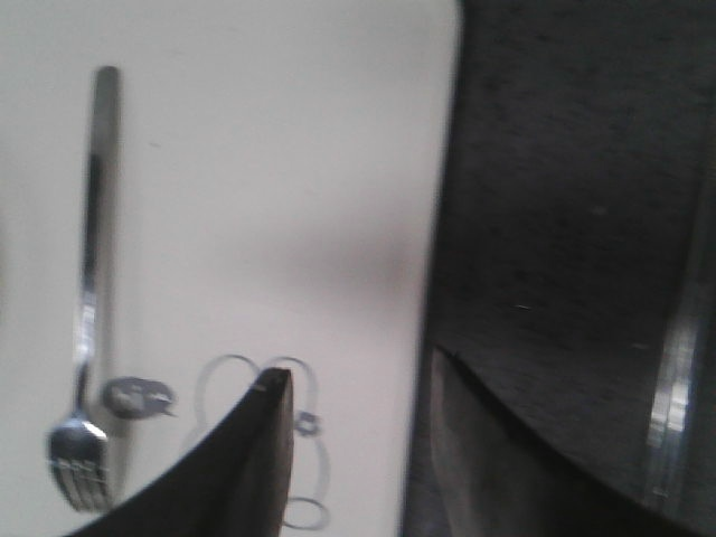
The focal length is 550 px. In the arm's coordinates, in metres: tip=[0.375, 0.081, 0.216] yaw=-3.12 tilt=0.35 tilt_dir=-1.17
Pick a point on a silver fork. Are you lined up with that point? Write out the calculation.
Silver fork: at (75, 442)
Going straight down, the gripper lands at: (399, 328)
Offset right in the picture ≈ -0.126 m
Offset up in the picture ≈ -0.040 m
Picture right, in the arm's axes = (cos(yaw), sin(yaw)) = (cos(-3.12), sin(-3.12)) = (-1.000, -0.022)
Picture up, in the arm's axes = (-sin(yaw), cos(yaw)) = (0.022, -1.000)
Move = offset right × picture right + offset up × picture up = -0.126 × (-1.000, -0.022) + (-0.040) × (0.022, -1.000) = (0.125, 0.043) m
New position = tip + move = (0.375, 0.081) + (0.125, 0.043) = (0.500, 0.124) m
Distance to move = √(0.125² + 0.043²) = 0.132 m
Lined up (within 0.02 m)? 0.132 ≥ 0.02, so no
